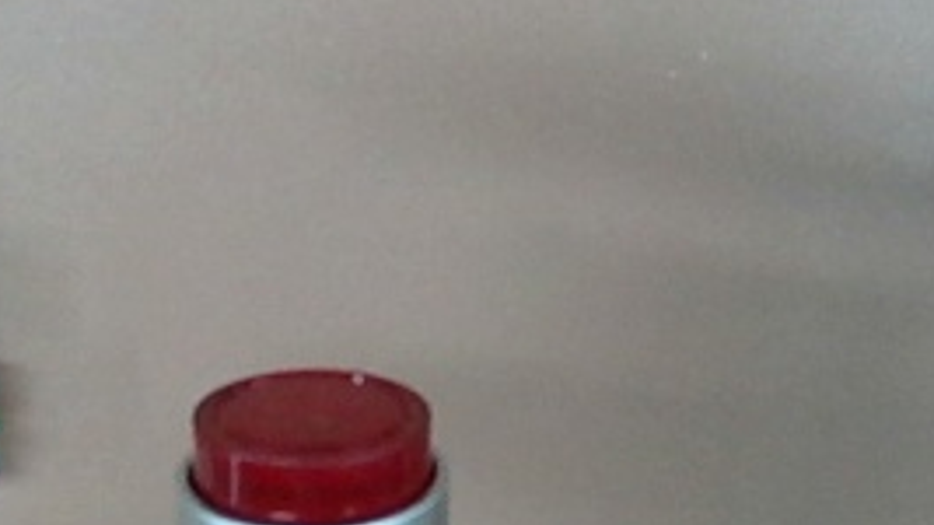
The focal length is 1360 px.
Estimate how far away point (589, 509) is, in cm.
40.0
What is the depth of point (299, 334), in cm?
38.5
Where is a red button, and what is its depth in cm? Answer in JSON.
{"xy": [313, 449], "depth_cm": 12.5}
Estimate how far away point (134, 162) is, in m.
0.373
